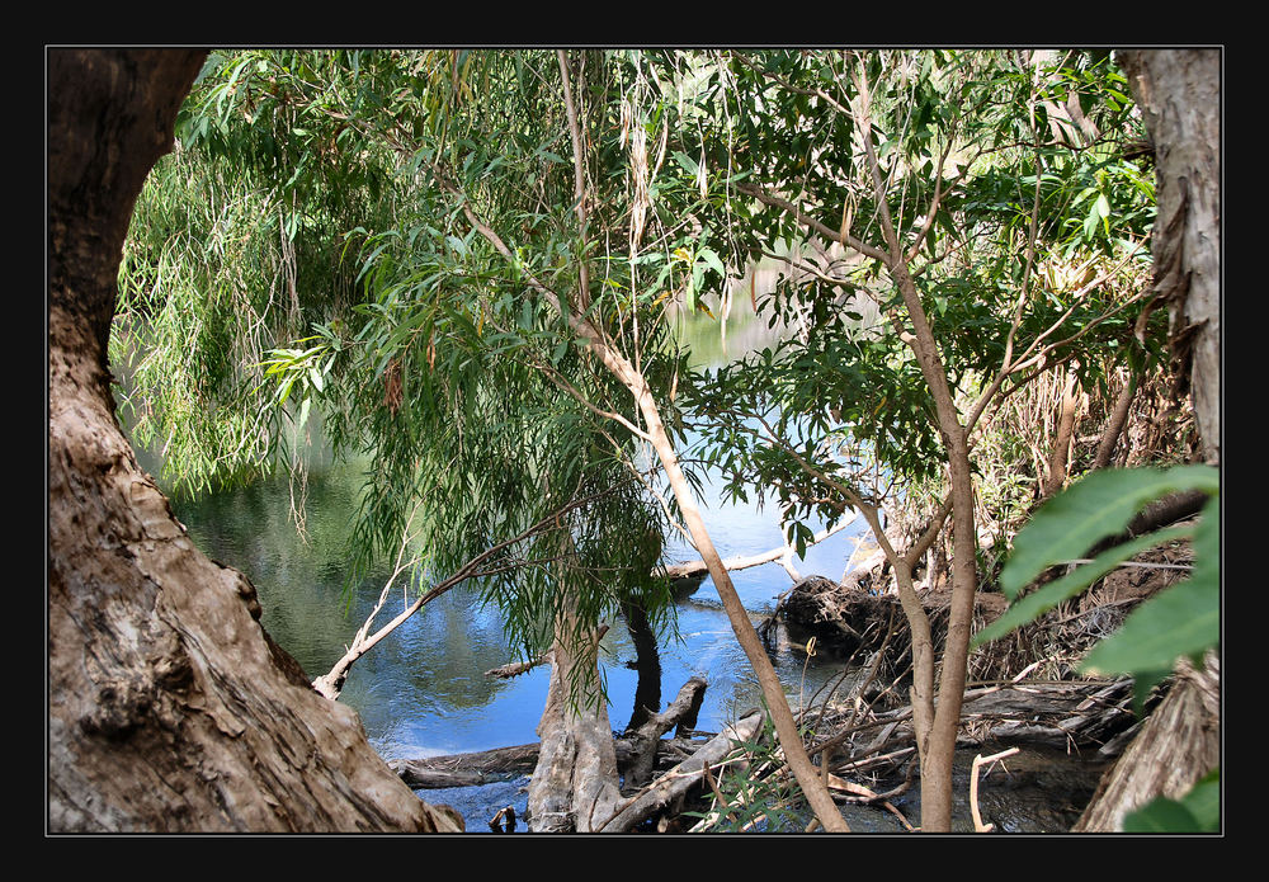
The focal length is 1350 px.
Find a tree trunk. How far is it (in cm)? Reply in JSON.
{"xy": [1197, 342], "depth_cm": 361.0}
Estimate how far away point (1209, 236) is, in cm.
356.5
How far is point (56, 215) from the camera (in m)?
3.813
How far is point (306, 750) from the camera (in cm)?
379.6
